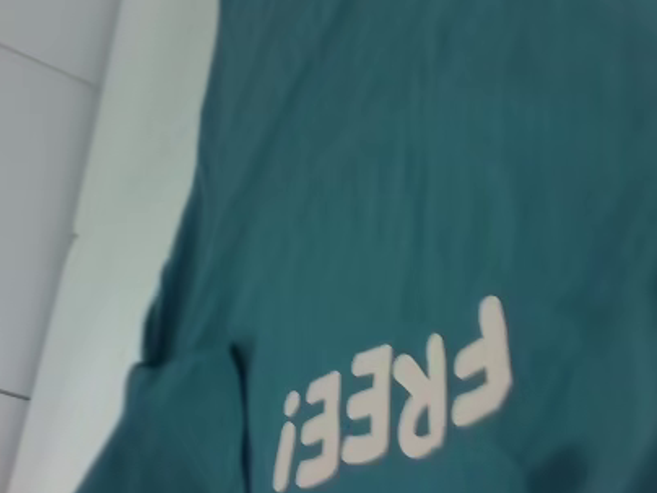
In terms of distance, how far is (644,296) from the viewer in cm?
33.0

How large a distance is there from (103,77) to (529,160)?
0.854m

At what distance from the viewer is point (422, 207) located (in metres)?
0.466

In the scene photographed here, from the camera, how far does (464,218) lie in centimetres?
43.3

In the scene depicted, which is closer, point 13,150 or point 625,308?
point 625,308

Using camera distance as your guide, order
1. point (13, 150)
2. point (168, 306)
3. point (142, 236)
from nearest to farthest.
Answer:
point (168, 306), point (142, 236), point (13, 150)

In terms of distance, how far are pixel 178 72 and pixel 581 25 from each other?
0.559 meters

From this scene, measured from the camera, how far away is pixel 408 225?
1.544ft

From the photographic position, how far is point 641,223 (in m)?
0.341

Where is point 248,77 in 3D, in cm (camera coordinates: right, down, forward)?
(-6.0, -12.6, 73.3)

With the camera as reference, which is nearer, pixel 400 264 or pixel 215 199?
pixel 400 264

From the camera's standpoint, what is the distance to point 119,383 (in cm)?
76.6

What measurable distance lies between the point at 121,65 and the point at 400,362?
30.24 inches

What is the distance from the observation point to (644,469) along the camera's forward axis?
0.994 ft

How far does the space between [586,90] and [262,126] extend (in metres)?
0.324

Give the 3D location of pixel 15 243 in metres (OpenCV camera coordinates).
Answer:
(-0.337, -0.004, 1.049)

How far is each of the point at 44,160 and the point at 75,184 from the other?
0.043 metres

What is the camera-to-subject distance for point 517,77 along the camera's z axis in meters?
0.431

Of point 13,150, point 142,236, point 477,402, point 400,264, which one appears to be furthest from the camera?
point 13,150

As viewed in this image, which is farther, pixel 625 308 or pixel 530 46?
pixel 530 46

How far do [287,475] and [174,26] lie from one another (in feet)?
1.943

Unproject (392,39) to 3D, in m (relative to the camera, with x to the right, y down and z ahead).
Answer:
(0.035, -0.114, 0.546)

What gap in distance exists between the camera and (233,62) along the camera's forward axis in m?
0.773
